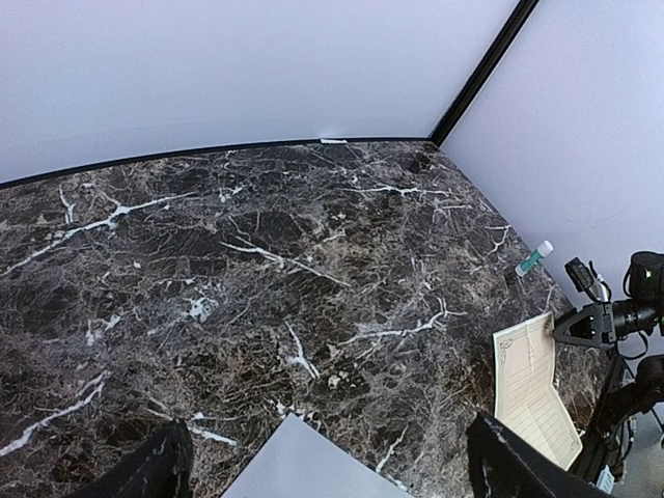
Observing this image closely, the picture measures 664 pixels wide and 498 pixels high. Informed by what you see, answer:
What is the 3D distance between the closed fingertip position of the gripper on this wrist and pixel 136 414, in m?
0.253

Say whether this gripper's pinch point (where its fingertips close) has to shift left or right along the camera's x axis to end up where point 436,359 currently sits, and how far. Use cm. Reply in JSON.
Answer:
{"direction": "right", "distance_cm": 14.2}

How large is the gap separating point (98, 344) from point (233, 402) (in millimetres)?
141

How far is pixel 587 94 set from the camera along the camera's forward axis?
589mm

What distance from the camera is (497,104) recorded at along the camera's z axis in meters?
0.776

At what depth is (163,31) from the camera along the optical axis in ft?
1.139

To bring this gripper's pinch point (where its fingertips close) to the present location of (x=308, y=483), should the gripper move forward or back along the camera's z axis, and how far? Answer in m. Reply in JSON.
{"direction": "forward", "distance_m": 0.185}

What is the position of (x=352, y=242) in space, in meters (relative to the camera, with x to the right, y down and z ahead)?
(0.041, -0.012, 0.504)

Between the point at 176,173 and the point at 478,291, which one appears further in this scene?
the point at 478,291

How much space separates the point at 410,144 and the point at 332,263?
1.530 feet

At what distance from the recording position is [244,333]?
0.355m

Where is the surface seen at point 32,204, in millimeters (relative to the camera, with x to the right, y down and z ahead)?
(-355, -56, 333)

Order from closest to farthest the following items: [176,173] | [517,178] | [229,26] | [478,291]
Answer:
[229,26], [176,173], [478,291], [517,178]

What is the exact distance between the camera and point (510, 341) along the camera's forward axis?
0.411 metres

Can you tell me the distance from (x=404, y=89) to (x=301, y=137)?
0.842 ft

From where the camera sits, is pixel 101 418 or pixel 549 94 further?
pixel 549 94

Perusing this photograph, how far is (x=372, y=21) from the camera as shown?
50.4 cm

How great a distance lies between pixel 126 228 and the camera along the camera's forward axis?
1.223 feet

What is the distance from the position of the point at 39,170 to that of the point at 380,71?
0.600 m

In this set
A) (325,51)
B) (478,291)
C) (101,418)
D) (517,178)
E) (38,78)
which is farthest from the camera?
(517,178)

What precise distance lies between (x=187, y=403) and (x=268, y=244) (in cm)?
22.0

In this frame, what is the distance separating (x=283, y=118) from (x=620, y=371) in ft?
2.997

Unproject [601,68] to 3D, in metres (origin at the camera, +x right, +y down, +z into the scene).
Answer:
(0.612, -0.399, 0.545)

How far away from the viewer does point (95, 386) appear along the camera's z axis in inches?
10.18

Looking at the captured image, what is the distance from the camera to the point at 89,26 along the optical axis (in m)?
0.285

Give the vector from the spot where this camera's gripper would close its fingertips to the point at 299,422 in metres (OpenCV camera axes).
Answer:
(-0.025, 0.111, 0.221)

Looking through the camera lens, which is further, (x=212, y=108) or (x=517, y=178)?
(x=517, y=178)
